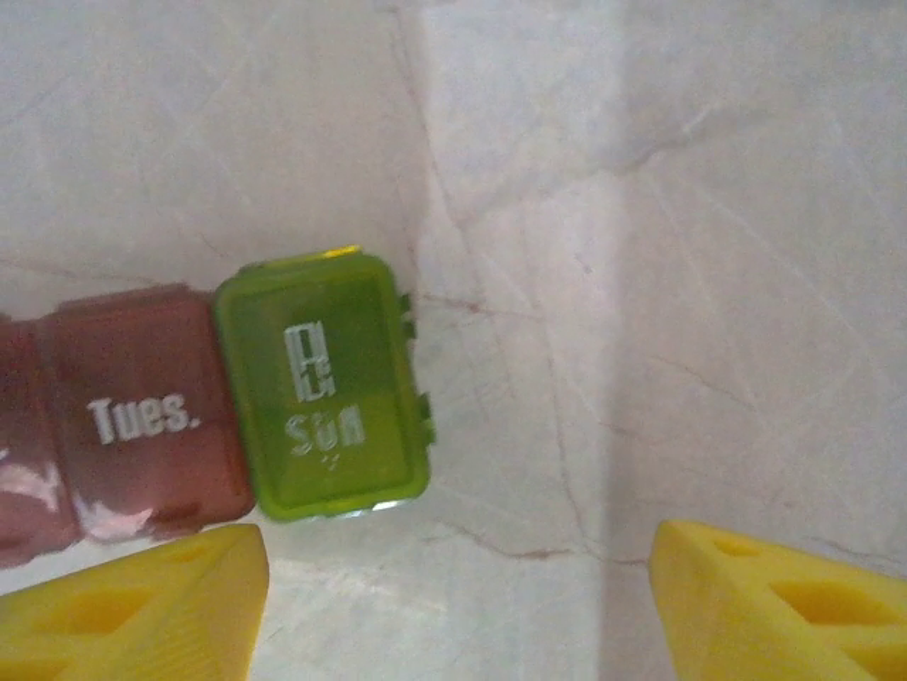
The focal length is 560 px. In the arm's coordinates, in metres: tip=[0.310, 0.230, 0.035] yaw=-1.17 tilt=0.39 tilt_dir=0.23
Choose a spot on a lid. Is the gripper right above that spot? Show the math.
Lid: pixel (146, 422)
Going straight down, the gripper lands at: (447, 505)
Error right in the image: about -0.049 m
Error up in the image: about 0.023 m
Image right, in the arm's axes = (cos(yaw), sin(yaw)) = (cos(-1.17), sin(-1.17)) = (0.390, -0.921)
Image up, in the arm's axes = (-sin(yaw), cos(yaw)) = (0.921, 0.390)
Move = error right * image right + error up * image up = -0.049 * (0.390, -0.921) + 0.023 * (0.921, 0.390) = (0.002, 0.054) m
New position = tip + move = (0.310, 0.230) + (0.002, 0.054) = (0.312, 0.284) m
Distance to move = sqrt(0.002^2 + 0.054^2) = 0.054 m
Lined up (within 0.02 m)? 0.054 >= 0.02, so no
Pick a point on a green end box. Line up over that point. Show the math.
Green end box: pixel (316, 329)
Going straight down, the gripper lands at: (447, 505)
Error right in the image: about -0.021 m
Error up in the image: about 0.038 m
Image right, in the arm's axes = (cos(yaw), sin(yaw)) = (cos(-1.17), sin(-1.17)) = (0.390, -0.921)
Image up, in the arm's axes = (-sin(yaw), cos(yaw)) = (0.921, 0.390)
Move = error right * image right + error up * image up = -0.021 * (0.390, -0.921) + 0.038 * (0.921, 0.390) = (0.027, 0.034) m
New position = tip + move = (0.310, 0.230) + (0.027, 0.034) = (0.337, 0.264) m
Distance to move = sqrt(0.027^2 + 0.034^2) = 0.043 m
Lined up to begin with (within 0.02 m)? 0.043 >= 0.02, so no
